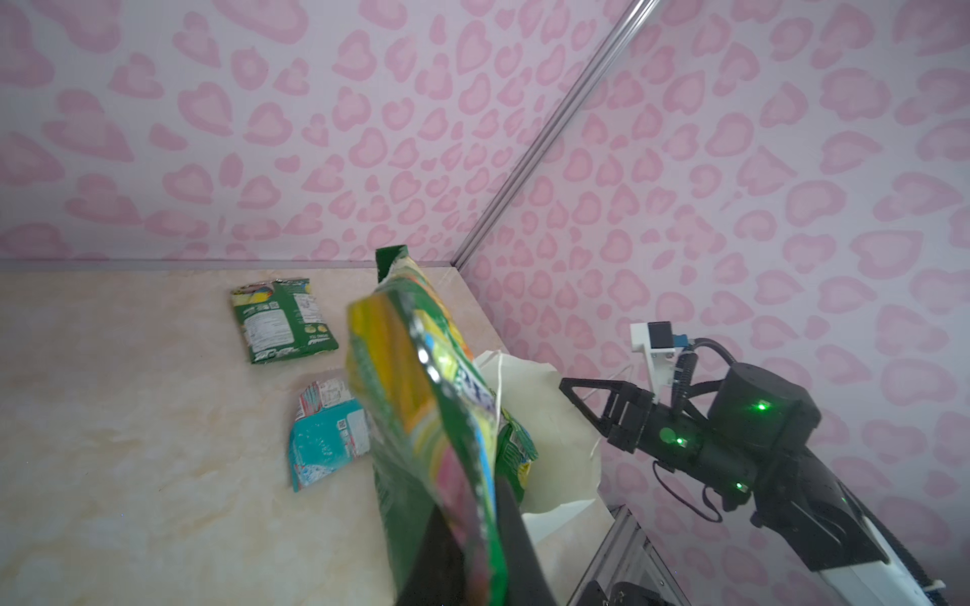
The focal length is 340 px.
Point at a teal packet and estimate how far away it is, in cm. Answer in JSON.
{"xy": [328, 436], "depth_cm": 47.1}
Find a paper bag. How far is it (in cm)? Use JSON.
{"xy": [564, 476], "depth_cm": 43.2}
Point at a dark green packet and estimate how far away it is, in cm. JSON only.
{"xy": [284, 326], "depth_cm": 53.4}
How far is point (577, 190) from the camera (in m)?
0.803
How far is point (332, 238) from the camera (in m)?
0.704
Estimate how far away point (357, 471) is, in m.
0.494
